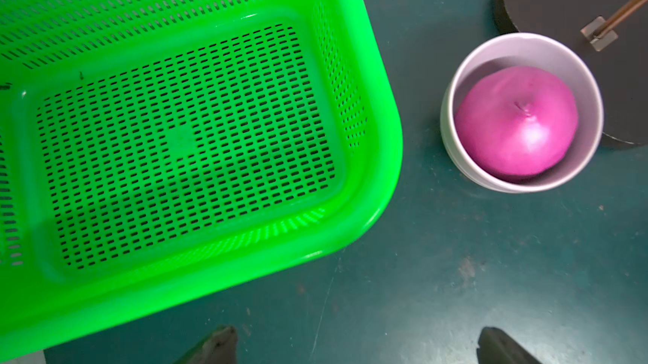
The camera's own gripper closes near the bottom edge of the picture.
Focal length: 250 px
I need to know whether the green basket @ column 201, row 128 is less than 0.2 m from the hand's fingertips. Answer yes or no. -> No
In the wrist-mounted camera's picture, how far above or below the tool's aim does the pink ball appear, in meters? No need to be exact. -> 0.05 up
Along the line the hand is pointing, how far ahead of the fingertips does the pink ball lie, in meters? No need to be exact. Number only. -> 0.12
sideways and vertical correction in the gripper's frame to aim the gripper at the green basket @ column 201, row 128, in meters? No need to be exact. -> 0.16 left, then 0.03 up
